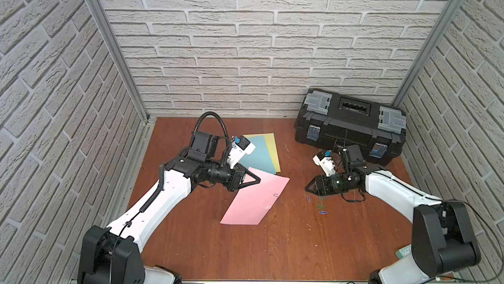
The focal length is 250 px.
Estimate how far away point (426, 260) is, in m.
0.473
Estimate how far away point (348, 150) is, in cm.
74.9
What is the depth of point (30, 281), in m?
0.634
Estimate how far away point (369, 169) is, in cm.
67.7
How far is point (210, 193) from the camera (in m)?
0.982
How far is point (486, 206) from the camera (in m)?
0.738
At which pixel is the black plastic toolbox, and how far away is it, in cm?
(380, 128), 95.2 cm
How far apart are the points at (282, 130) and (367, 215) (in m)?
0.502
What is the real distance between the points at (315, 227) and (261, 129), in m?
0.494
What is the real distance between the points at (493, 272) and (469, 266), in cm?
40.8
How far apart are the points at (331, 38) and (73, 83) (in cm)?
89.0
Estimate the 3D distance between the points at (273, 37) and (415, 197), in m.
0.724
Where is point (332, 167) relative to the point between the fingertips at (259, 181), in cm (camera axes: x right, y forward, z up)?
24.1, 9.4, 3.2
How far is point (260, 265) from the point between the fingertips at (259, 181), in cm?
28.9
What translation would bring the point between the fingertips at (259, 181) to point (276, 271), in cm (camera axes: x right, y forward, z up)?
5.6, 6.1, -29.2
